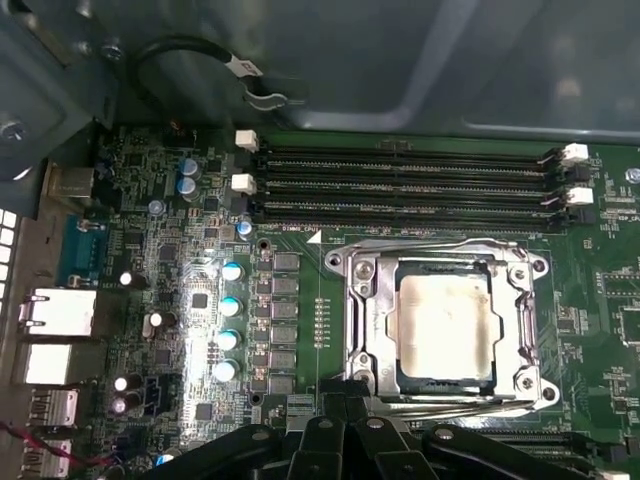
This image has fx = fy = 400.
### If I'm looking through this camera, how far away is the cpu near (445,325) (centimeters)? Roughly is fine. Leave out the unit.
17

### What's the distance to the spot at pixel (261,116) from the camera position (centimeters)? Roughly is fine. Leave out the unit.
19

### Which is closer to the camera if you compare the spot at pixel (529,324) and the spot at pixel (387,58)?
spot at pixel (387,58)

### Is the separation between the spot at pixel (511,301) and the camera under 10 cm? Yes or no?
no

### Estimate the distance between the camera and the spot at pixel (59,112). (Unit: centimeters) Roughly is fine. Leave out the unit.
13

### what's the real distance the cpu near (445,325) to the spot at pixel (454,56)
(Unit: centimeters) Roughly is fine. Leave out the unit.
11

